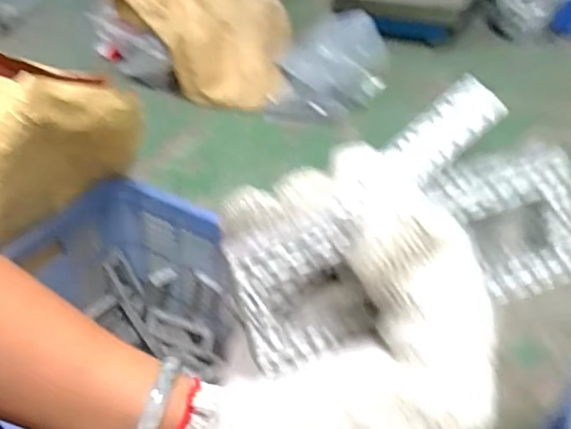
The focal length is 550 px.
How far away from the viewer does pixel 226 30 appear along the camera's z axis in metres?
1.44

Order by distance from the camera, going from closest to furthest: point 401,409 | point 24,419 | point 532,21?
point 401,409
point 24,419
point 532,21

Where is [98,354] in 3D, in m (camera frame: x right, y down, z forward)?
(-0.099, 0.074, 0.271)

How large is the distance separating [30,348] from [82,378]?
0.03 metres

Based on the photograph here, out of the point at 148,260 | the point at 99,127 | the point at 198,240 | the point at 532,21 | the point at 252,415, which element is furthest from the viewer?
the point at 532,21

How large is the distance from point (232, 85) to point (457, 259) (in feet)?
4.42

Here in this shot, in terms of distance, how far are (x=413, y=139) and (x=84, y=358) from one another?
0.19 metres

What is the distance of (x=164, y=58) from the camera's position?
1512 millimetres

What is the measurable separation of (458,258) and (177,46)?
1412 millimetres

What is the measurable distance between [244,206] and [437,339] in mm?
86

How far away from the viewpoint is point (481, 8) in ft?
6.07

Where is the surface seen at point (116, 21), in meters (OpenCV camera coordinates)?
(-0.527, -0.591, 1.651)

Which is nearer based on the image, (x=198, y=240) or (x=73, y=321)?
(x=73, y=321)

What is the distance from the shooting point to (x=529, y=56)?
177.0cm

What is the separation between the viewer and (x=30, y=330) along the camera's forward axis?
26.0cm

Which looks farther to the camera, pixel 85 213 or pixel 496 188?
pixel 85 213

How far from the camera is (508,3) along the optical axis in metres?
1.82

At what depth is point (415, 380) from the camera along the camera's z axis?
0.520 ft

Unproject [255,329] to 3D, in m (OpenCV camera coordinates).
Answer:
(-0.011, 0.038, 0.178)

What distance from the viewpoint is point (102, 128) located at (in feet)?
1.85

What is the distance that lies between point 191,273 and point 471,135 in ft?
2.06

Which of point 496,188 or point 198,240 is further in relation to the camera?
point 198,240

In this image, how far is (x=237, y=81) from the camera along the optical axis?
1.45 metres
